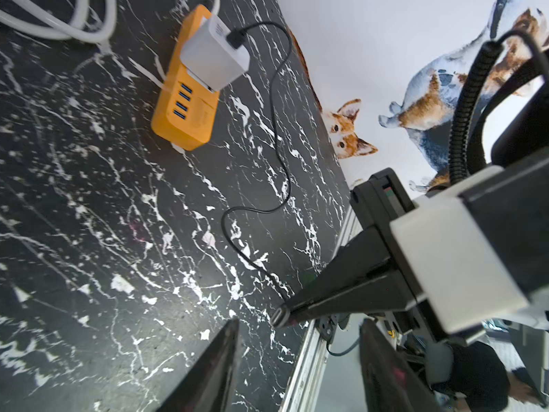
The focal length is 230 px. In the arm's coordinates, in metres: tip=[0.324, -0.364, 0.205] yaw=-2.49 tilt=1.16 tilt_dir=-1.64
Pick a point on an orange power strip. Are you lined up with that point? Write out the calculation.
Orange power strip: pixel (186, 109)
Where the gripper would land if lowered vertically: (115, 302)
Offset right in the picture ≈ 0.017 m
Offset up in the picture ≈ 0.178 m
Picture right, in the arm's axes = (cos(yaw), sin(yaw)) = (cos(-2.49), sin(-2.49)) = (-0.795, -0.606)
Picture up, in the arm's axes = (-sin(yaw), cos(yaw)) = (0.606, -0.795)
Move = offset right * picture right + offset up * picture up = 0.017 * (-0.795, -0.606) + 0.178 * (0.606, -0.795) = (0.094, -0.152) m
New position = tip + move = (0.324, -0.364) + (0.094, -0.152) = (0.418, -0.516) m
Distance to move = sqrt(0.094^2 + (-0.152)^2) = 0.179 m
Lined up (within 0.02 m)? 0.179 >= 0.02, so no
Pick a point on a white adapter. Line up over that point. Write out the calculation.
White adapter: pixel (215, 63)
Where the gripper would land if lowered vertically: (115, 302)
Offset right in the picture ≈ 0.023 m
Offset up in the picture ≈ 0.219 m
Picture right, in the arm's axes = (cos(yaw), sin(yaw)) = (cos(-2.49), sin(-2.49)) = (-0.795, -0.606)
Picture up, in the arm's axes = (-sin(yaw), cos(yaw)) = (0.606, -0.795)
Move = offset right * picture right + offset up * picture up = 0.023 * (-0.795, -0.606) + 0.219 * (0.606, -0.795) = (0.114, -0.188) m
New position = tip + move = (0.324, -0.364) + (0.114, -0.188) = (0.438, -0.552) m
Distance to move = sqrt(0.114^2 + (-0.188)^2) = 0.220 m
Lined up before moving (within 0.02 m)? 0.220 >= 0.02, so no
